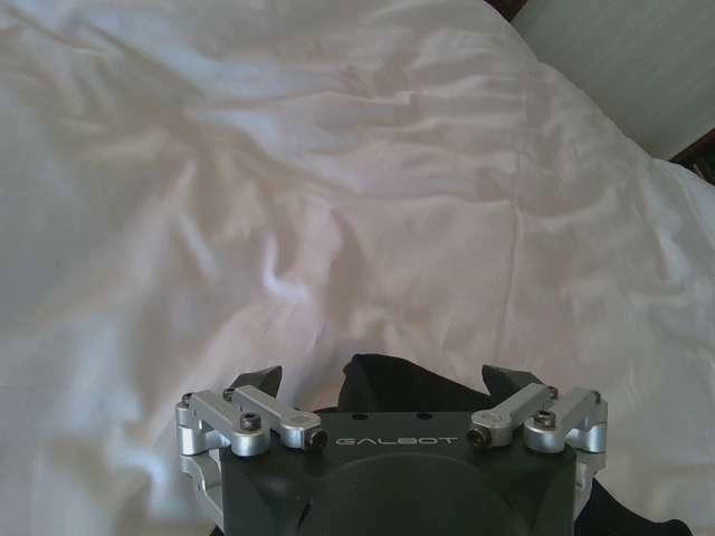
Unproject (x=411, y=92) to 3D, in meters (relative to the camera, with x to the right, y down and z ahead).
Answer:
(0.071, -0.246, 0.597)

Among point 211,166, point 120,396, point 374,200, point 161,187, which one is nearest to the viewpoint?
point 120,396

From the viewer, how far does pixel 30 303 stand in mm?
209

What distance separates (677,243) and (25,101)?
39.29 inches

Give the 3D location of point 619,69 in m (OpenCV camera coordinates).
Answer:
(1.624, -1.276, 2.738)

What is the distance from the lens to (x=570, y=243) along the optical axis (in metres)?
0.58

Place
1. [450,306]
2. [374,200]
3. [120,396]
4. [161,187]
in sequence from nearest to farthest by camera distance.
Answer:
[120,396] → [161,187] → [450,306] → [374,200]

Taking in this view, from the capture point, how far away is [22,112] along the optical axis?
9.73 inches

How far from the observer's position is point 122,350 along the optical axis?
0.23 meters

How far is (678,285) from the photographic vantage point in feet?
2.38

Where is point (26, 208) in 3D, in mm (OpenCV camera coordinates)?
(-170, -34, 224)

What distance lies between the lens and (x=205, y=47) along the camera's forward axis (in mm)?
393

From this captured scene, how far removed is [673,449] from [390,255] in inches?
14.48

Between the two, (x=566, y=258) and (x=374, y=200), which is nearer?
(x=374, y=200)

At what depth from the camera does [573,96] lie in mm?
1089

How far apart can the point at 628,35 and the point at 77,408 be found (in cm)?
332.2

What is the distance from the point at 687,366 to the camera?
577mm

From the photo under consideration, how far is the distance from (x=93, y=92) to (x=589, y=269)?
56.1cm

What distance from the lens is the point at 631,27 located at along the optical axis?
2.59 metres

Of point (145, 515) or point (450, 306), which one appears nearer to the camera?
point (145, 515)

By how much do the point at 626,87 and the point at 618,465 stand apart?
3125mm

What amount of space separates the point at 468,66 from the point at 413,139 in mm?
328
